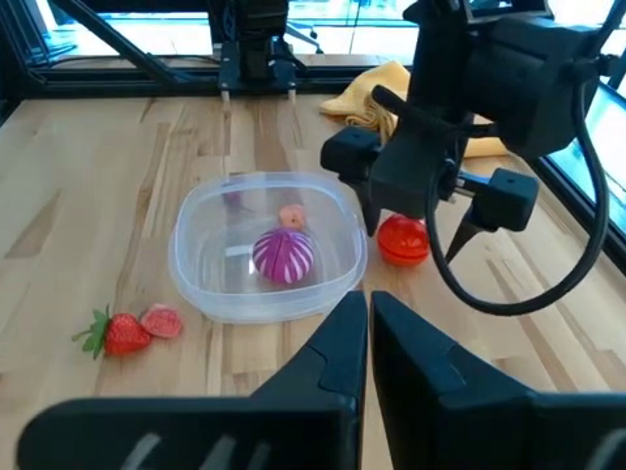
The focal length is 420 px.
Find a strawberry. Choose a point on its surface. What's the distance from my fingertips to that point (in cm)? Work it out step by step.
Where the fingertips would meet: at (372, 309), depth ≈ 10.9 cm
Strawberry: at (115, 332), depth ≈ 33.2 cm
Forward = object depth − fingertip depth = 33.2 − 10.9 = 22.3 cm
Right of the fingertips ≈ -18.1 cm
Down from the fingertips ≈ 5.7 cm
Straight-line distance = √(forward² + right² + down²) = √(22.3² + (-18.1)² + 5.7²) = 29.3 cm
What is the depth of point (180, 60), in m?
0.76
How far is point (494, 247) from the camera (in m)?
0.46
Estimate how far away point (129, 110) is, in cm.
64.6
